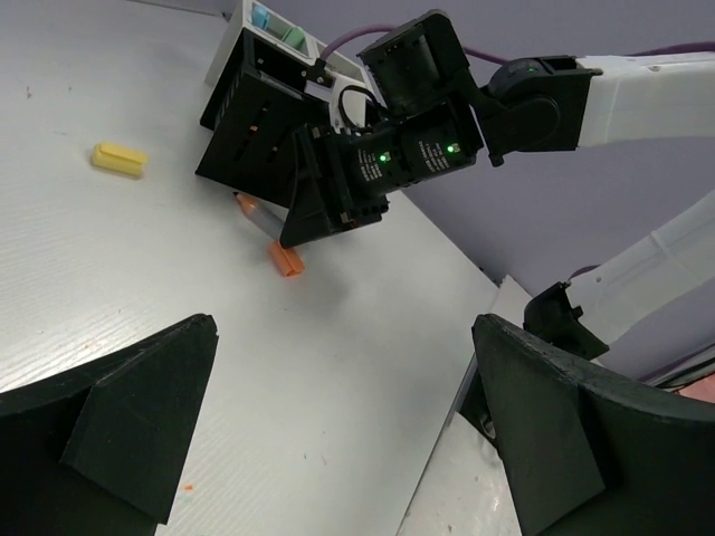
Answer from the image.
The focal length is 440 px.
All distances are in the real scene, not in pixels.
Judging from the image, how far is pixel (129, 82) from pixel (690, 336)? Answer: 89 cm
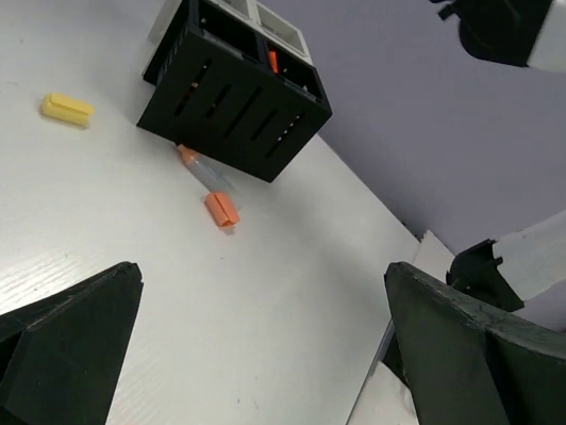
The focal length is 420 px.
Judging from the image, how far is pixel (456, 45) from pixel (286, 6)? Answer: 31 cm
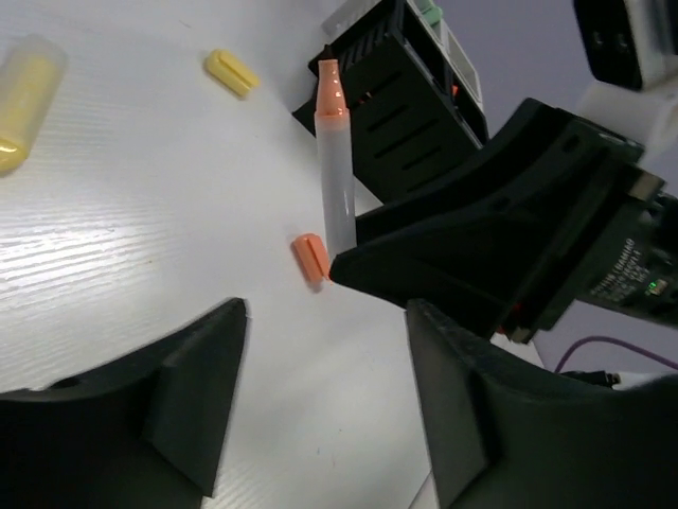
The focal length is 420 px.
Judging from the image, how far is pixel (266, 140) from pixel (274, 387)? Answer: 22 cm
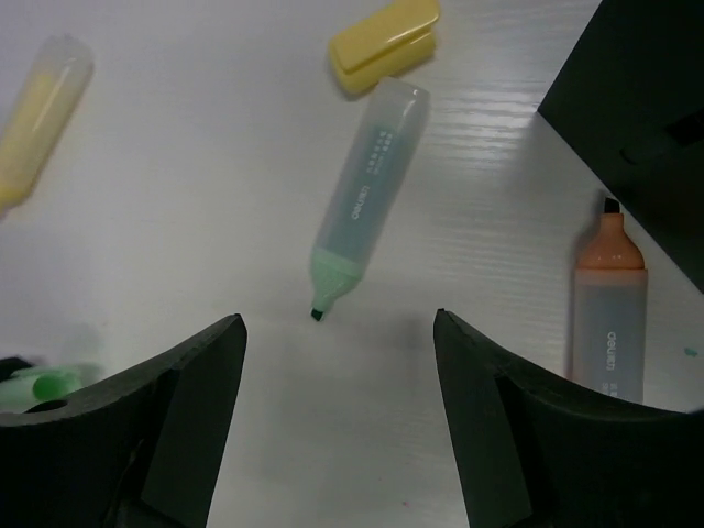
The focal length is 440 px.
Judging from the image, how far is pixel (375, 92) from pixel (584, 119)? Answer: 8 cm
